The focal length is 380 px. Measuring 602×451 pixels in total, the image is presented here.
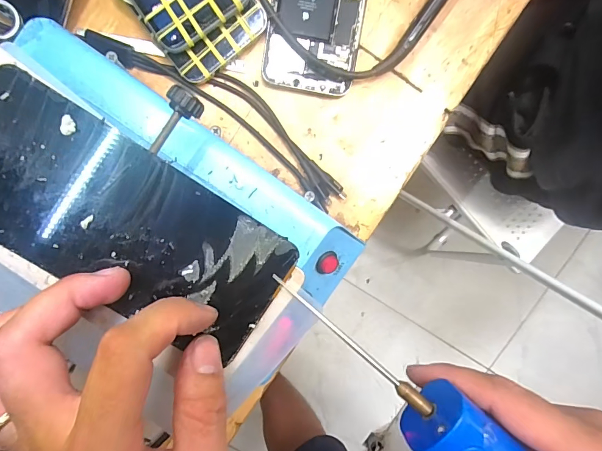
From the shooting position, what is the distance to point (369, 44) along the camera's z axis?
300 millimetres

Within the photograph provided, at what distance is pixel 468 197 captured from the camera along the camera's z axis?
0.629 meters

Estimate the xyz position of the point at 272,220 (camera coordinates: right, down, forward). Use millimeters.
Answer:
(-18, -3, 230)

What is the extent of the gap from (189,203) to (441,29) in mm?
256

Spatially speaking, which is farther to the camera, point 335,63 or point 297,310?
point 335,63

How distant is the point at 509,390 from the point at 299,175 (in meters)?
0.196

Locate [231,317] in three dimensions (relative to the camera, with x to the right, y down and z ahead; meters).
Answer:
(-0.034, 0.044, 0.179)

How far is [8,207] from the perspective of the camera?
0.161 meters

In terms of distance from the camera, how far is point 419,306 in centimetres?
109.0

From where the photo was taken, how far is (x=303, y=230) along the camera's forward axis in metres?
0.233

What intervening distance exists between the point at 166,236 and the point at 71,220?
0.139 feet

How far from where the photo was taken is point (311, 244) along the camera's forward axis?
23.6 cm

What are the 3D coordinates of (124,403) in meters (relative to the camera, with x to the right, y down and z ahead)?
(-0.064, 0.064, 0.131)

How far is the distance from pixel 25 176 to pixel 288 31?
0.206 m

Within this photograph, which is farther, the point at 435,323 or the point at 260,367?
the point at 435,323

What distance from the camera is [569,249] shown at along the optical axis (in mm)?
1073

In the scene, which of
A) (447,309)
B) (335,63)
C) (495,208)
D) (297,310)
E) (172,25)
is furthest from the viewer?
(447,309)

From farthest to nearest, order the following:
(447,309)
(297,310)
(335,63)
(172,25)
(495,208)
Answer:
(447,309), (495,208), (335,63), (172,25), (297,310)

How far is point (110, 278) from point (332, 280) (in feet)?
0.518

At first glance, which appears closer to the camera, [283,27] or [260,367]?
[260,367]

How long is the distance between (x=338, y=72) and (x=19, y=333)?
0.260m

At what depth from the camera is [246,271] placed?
0.177 metres

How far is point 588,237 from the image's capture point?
1.058m
